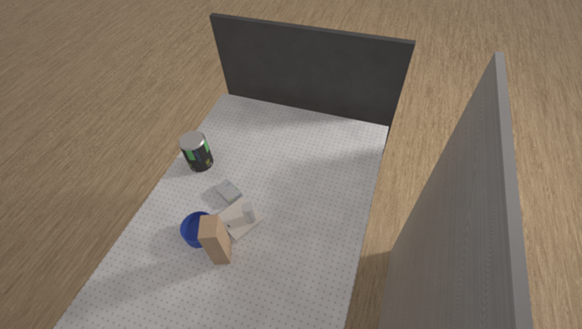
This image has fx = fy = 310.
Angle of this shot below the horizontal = 52 degrees
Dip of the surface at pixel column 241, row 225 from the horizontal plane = 0 degrees
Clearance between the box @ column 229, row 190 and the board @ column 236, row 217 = 0.6 cm
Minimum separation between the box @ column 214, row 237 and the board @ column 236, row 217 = 1.0 cm
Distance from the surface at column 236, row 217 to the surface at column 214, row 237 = 18.0 cm
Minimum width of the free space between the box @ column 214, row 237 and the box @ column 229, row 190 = 10.8 cm
